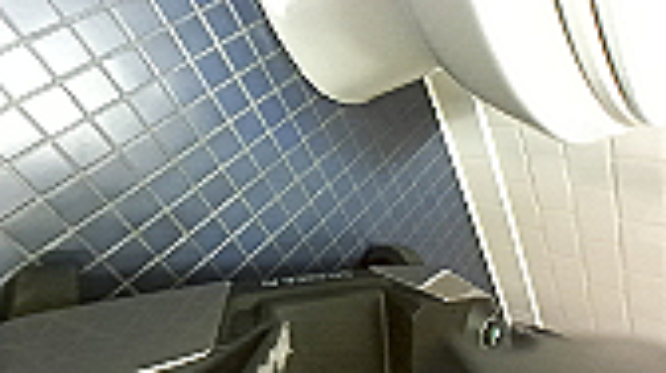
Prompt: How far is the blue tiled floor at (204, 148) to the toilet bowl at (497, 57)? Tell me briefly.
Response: About 42.3 centimeters, straight-line.

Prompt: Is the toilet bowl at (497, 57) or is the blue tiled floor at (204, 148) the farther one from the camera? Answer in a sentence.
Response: That's the blue tiled floor.

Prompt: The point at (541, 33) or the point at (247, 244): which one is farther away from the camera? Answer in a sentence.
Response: The point at (247, 244) is the more distant one.

